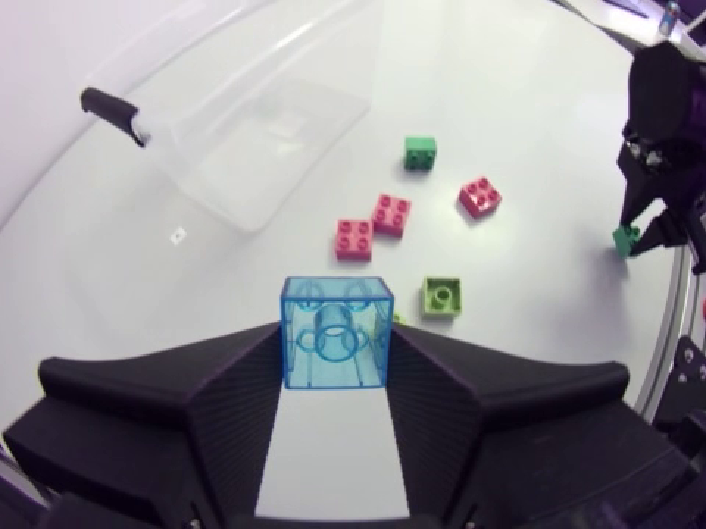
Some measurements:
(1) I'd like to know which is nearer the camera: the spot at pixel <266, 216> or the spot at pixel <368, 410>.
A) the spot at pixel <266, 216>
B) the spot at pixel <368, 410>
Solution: B)
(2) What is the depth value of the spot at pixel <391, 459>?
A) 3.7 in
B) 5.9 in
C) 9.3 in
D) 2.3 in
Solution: C)
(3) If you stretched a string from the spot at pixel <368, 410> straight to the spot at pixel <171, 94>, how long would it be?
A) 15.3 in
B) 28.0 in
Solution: A)
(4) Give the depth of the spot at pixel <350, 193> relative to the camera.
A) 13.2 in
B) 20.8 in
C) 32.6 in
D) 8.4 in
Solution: A)
